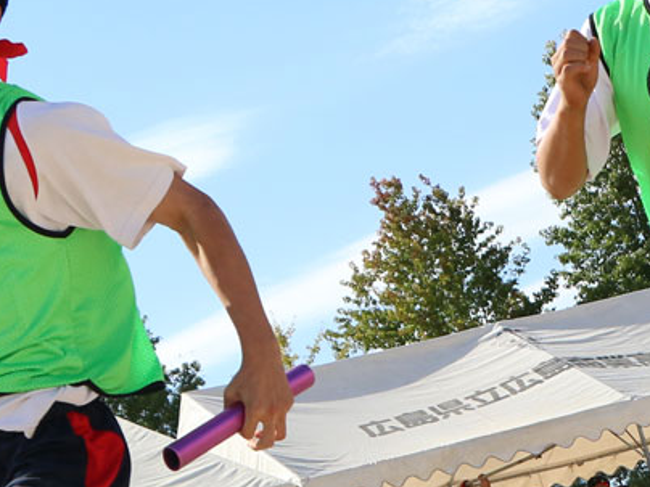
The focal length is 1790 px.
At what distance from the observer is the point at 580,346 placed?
51.2 feet

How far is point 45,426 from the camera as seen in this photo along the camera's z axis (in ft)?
13.2

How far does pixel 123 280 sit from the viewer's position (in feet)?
14.4

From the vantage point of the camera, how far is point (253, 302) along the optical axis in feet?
13.5

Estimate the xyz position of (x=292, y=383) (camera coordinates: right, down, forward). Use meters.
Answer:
(-0.07, 0.32, 4.11)

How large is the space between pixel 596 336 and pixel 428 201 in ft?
60.3

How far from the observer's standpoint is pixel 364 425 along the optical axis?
1394 centimetres

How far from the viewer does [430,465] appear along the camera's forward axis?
1337cm

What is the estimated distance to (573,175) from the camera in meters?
5.11

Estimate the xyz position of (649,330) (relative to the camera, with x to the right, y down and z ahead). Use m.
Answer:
(2.99, 0.79, 16.27)

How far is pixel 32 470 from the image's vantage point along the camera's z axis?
3945 mm

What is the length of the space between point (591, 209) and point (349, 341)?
5579mm

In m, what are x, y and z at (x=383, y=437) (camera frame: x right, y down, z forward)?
(0.45, 1.50, 13.72)

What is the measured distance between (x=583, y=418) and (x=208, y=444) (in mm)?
10227

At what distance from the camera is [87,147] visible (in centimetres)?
412

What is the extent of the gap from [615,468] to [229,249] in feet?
51.9
